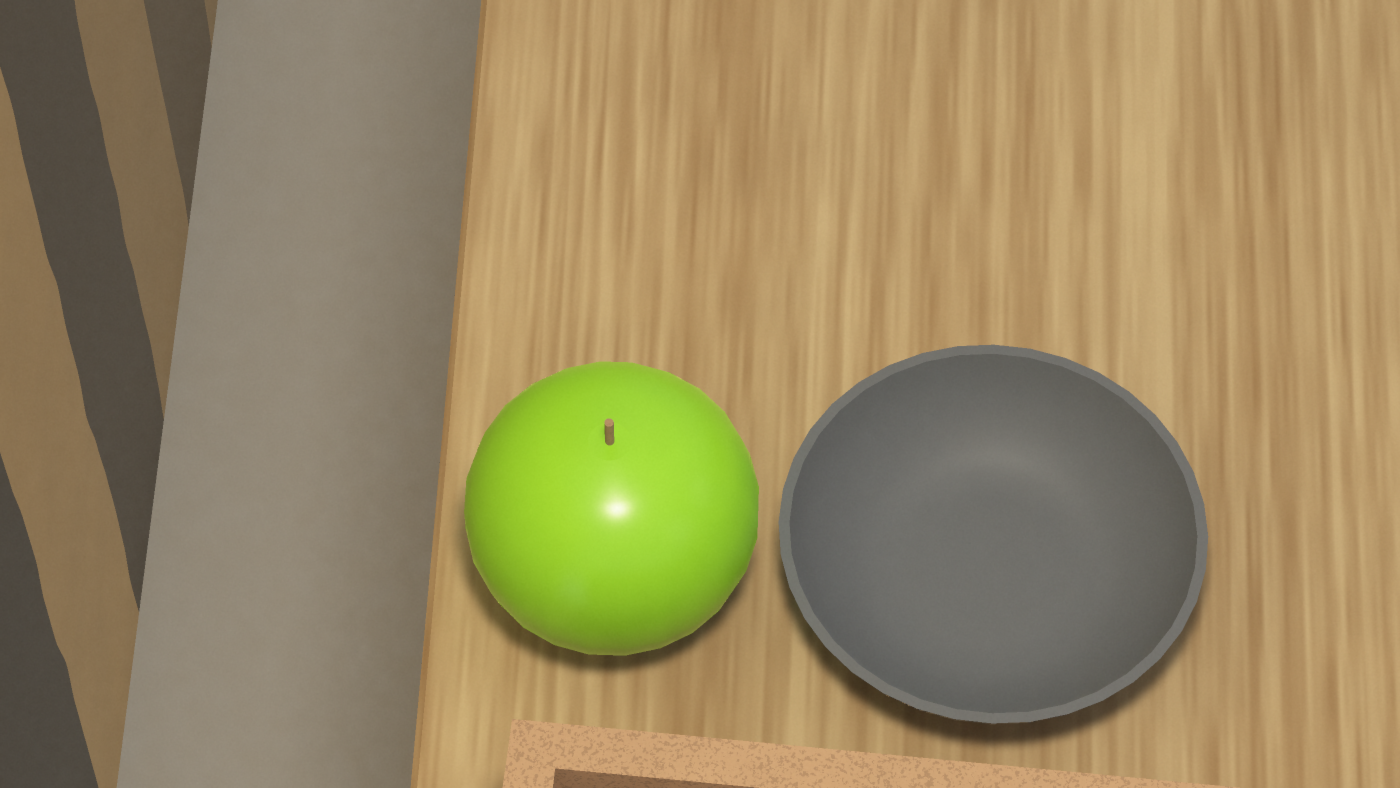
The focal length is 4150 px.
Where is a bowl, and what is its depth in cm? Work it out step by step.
Pixel: (993, 534)
Endpoints: (779, 534), (1207, 534)
Size in pixels = 1207 − 779 = 428 px
Real size ≈ 11.8 cm
Depth = focal length × real size ÷ size in pixels = 4150 × 11.8 ÷ 428 = 114.4 cm
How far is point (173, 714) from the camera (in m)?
1.91
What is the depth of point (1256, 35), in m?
1.26
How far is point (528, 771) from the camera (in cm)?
105.6
